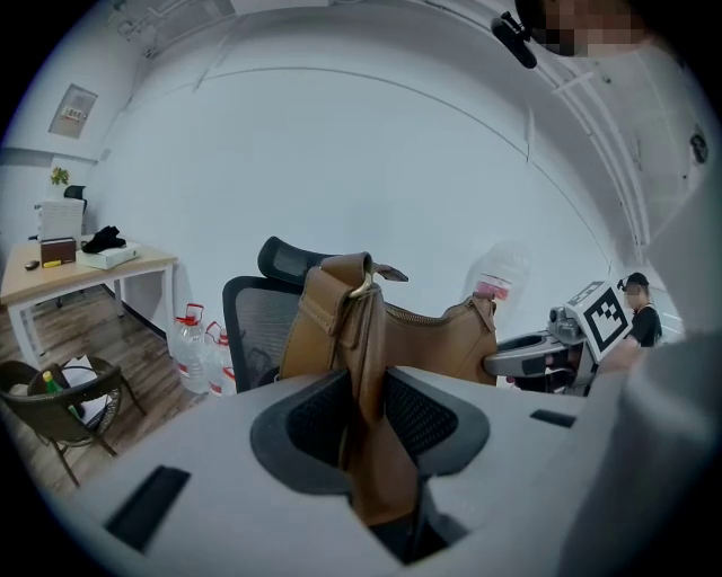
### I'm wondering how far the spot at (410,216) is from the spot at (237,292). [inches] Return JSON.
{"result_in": 31.9}

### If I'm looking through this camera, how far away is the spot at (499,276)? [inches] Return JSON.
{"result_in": 27.5}

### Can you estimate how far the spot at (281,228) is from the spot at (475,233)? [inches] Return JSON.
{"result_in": 41.6}

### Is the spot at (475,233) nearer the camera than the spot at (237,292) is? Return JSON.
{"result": false}

